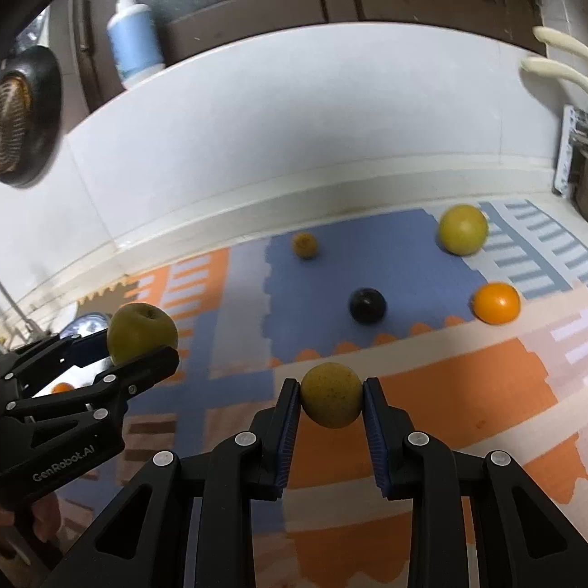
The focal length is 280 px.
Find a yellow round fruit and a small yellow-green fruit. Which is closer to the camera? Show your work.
Yellow round fruit: pixel (330, 386), depth ≈ 10.6 cm
Small yellow-green fruit: pixel (139, 327), depth ≈ 13.2 cm
Comparison: 10.6 < 13.2
Answer: yellow round fruit
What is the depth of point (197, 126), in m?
0.241
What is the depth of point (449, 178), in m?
0.320
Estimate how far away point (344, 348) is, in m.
0.196
